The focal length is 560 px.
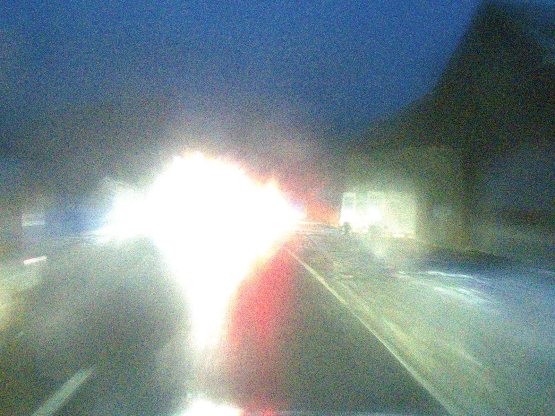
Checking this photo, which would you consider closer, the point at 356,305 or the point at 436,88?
the point at 356,305

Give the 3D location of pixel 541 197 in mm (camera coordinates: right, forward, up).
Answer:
(8767, 18519, 337)

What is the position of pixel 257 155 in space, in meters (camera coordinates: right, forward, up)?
(-1.92, 52.95, 4.77)

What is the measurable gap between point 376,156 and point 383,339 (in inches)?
1101

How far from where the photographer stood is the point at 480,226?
22.5 meters

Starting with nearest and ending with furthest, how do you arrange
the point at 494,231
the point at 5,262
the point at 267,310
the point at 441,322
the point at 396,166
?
the point at 5,262 → the point at 441,322 → the point at 267,310 → the point at 494,231 → the point at 396,166

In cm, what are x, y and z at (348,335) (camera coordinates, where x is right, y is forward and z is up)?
(86, 674, -146)

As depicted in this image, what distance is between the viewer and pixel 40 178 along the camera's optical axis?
6491 mm

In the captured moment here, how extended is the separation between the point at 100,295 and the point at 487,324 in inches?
233

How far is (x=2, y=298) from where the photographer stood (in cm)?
533

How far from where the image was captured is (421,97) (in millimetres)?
25475

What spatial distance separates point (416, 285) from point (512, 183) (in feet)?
39.8

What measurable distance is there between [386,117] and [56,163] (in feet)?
83.2

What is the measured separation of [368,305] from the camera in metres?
8.41

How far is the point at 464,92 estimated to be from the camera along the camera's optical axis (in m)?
23.0

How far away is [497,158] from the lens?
21.4m

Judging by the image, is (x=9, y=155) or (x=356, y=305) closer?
(x=9, y=155)

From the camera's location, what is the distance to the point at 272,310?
27.4 feet

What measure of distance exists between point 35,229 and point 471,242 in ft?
65.6

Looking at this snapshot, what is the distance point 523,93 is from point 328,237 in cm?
1137

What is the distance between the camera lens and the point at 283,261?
1507 cm

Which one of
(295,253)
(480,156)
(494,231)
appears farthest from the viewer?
(480,156)
